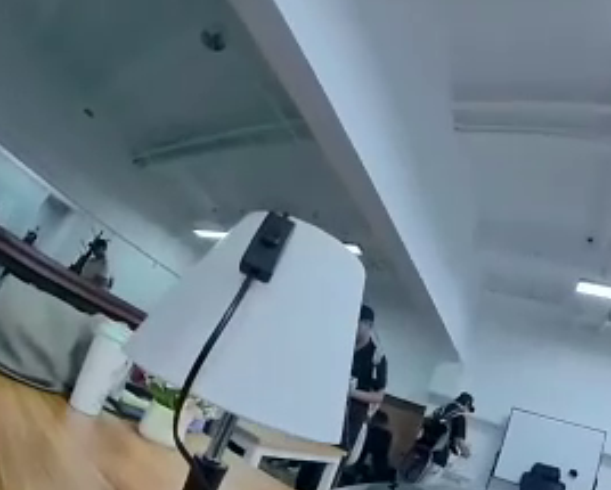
At what distance from the camera does the point at x=566, y=64 appear? About 150 cm.
Depth of the point at x=523, y=35 from the viewer? About 155 cm.
Using depth, how far is the point at x=115, y=377 from the point at x=566, y=64? About 233 cm.
Find the distance between the point at x=598, y=46 and the point at x=523, y=35. About 41 cm.
Give me the range from the camera to the point at x=598, y=46. About 132 cm.
Check whether the distance from the camera to the point at x=115, y=377 is below 100 cm. True or false? True.
